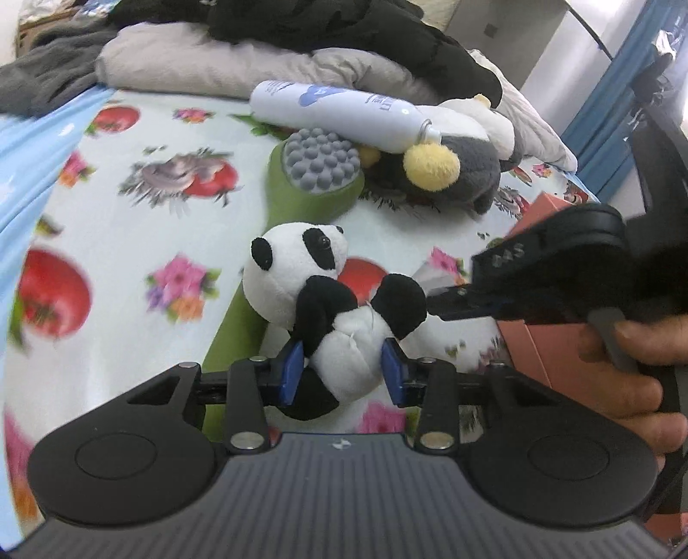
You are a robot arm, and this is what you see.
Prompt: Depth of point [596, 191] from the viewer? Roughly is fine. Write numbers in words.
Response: One thousand seven hundred eighty-two millimetres.

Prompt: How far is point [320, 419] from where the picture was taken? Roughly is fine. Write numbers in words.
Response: One hundred ninety-one millimetres.

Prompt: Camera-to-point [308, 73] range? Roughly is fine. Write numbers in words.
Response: Four hundred twenty-two millimetres.

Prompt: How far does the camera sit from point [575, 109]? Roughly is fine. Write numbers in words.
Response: One thousand seven hundred six millimetres.

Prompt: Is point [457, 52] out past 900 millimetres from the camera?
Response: Nope.

